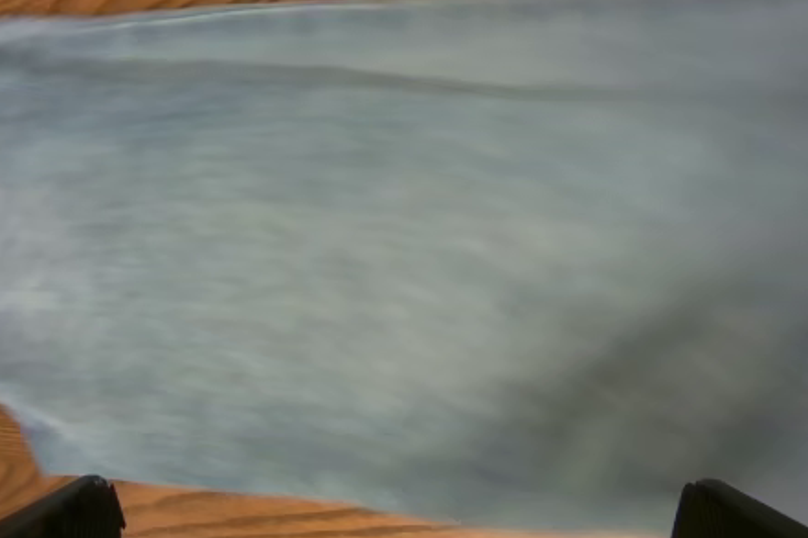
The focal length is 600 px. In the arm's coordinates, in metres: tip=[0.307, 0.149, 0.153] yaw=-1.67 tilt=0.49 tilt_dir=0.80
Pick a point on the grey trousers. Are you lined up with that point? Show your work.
Grey trousers: at (478, 259)
Going straight down, the gripper lands at: (553, 330)
Gap right in the image ≈ -0.033 m
Gap up in the image ≈ 0.028 m
Image right, in the arm's axes = (cos(yaw), sin(yaw)) = (cos(-1.67), sin(-1.67)) = (-0.099, -0.995)
Image up, in the arm's axes = (-sin(yaw), cos(yaw)) = (0.995, -0.099)
Move = gap right * image right + gap up * image up = -0.033 * (-0.099, -0.995) + 0.028 * (0.995, -0.099) = (0.031, 0.030) m
Goal = tip + move = (0.307, 0.149) + (0.031, 0.030) = (0.338, 0.179) m
Distance to move = sqrt(0.031^2 + 0.030^2) = 0.043 m
Lined up (within 0.02 m)? 0.043 >= 0.02, so no
